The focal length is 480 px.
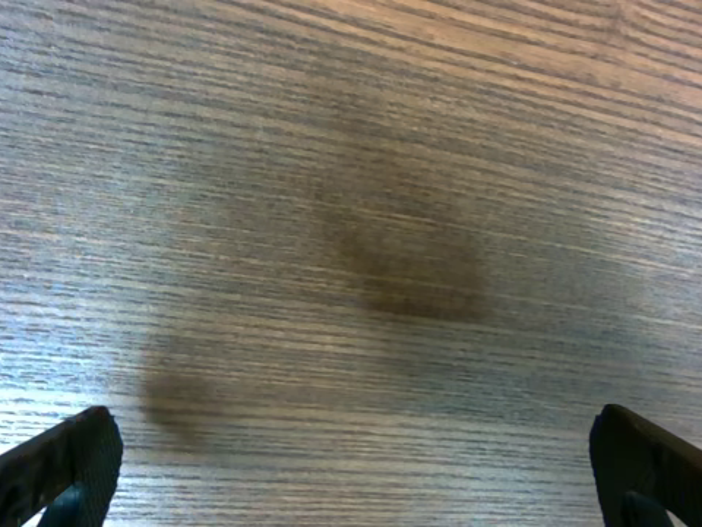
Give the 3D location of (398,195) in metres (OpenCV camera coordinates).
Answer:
(0.011, -0.016, 0.112)

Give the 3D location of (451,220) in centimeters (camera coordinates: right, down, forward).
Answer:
(2.4, -1.0, 11.5)

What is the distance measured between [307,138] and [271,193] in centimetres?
1.5

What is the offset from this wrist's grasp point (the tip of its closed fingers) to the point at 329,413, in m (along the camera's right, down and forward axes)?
(-0.006, 0.003, 0.022)

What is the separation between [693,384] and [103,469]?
0.498 feet

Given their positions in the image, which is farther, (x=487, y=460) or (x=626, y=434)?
(x=487, y=460)

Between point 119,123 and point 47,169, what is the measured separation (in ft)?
0.06

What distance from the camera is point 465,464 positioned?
0.411 ft

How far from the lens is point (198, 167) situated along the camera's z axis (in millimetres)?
105

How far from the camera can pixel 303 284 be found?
11.2 cm

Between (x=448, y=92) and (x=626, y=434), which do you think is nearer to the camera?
(x=626, y=434)

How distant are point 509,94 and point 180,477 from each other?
0.398 ft

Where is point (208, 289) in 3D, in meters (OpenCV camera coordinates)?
(-0.032, 0.006, 0.109)

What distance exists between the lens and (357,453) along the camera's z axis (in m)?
0.12

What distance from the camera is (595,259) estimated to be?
12.2 centimetres

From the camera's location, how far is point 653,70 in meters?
0.12

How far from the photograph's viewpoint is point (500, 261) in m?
0.12

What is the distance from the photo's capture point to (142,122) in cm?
10.2

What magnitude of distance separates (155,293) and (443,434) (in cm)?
7.9

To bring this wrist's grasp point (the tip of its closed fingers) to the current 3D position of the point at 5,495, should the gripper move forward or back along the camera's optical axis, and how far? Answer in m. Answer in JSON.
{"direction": "back", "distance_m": 0.029}

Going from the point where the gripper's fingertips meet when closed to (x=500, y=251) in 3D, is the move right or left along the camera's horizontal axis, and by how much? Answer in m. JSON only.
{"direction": "right", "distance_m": 0.037}

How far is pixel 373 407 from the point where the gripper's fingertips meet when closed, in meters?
0.02

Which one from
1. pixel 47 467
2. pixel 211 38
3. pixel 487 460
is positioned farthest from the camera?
pixel 487 460

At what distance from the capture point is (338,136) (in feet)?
0.35

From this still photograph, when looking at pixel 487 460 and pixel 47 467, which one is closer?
pixel 47 467

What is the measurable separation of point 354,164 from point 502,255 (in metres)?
0.04

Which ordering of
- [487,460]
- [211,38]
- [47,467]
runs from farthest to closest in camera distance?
1. [487,460]
2. [211,38]
3. [47,467]
